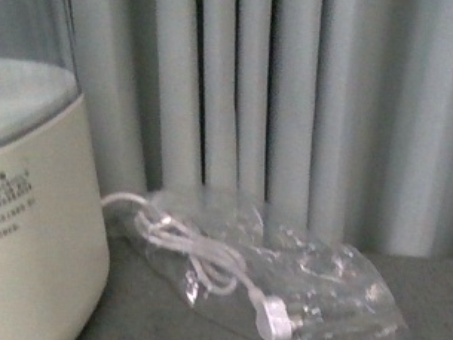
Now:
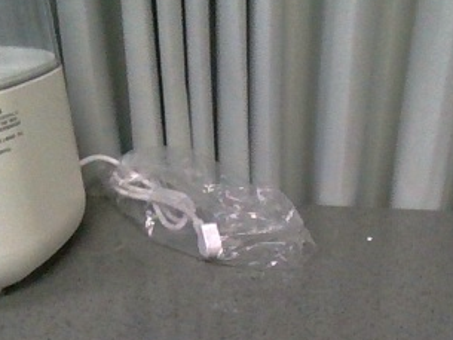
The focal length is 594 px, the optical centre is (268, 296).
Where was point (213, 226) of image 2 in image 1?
[279, 304]
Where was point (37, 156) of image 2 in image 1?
[55, 227]
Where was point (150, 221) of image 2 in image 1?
[192, 285]
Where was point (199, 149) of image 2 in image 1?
[246, 184]
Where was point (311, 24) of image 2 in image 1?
[397, 34]
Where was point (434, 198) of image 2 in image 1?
out of view
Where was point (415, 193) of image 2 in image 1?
out of view
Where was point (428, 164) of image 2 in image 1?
out of view
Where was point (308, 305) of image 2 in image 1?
out of view
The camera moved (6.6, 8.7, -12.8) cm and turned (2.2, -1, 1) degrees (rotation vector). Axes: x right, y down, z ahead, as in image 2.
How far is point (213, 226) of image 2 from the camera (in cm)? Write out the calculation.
In image 1: (279, 304)
Lens distortion: small
Corrected for the turn = (279, 304) rotated by (-2.2, 1, -1) degrees = (290, 327)
Parallax in y = 327 - 226 = 101 px
Pixels from centre = 327 - 296 = 31 px
Depth = (focal length * move down - pixels from centre * move ahead) / parallax = (594 * 8.7 - 31 * (-12.8)) / 101 = (5167.8 - (-396.8)) / 101 = 5564.6 / 101 = 55.1 cm
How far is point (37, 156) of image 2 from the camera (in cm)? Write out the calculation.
In image 1: (55, 227)
Lens distortion: small
Corrected for the turn = (55, 227) rotated by (-2.2, 1, -1) degrees = (66, 254)
Parallax in y = 254 - 156 = 98 px
Pixels from centre = 254 - 296 = -42 px
Depth = (focal length * move down - pixels from centre * move ahead) / parallax = (594 * 8.7 - (-42) * (-12.8)) / 98 = (5167.8 - 537.6) / 98 = 4630.2 / 98 = 47.2 cm
